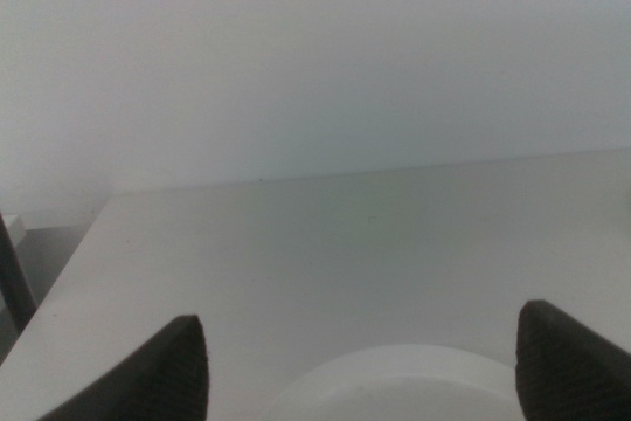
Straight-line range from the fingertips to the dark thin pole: 16.2 inches.
